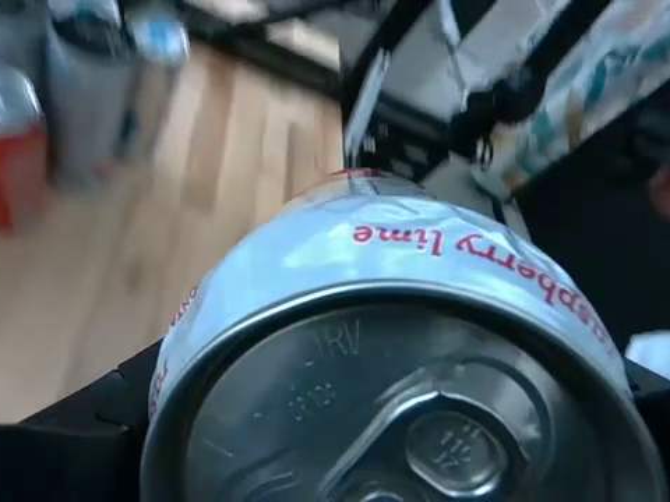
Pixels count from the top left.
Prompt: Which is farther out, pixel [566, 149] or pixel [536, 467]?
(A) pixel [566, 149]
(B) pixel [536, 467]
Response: A

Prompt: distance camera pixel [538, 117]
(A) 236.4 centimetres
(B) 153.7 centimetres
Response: A

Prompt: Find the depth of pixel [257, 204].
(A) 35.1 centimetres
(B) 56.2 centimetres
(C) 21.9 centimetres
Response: B

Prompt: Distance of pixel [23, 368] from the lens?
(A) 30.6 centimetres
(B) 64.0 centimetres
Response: A

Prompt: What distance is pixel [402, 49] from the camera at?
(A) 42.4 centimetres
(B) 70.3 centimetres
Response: B

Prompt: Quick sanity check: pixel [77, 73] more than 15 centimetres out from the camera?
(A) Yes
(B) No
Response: A

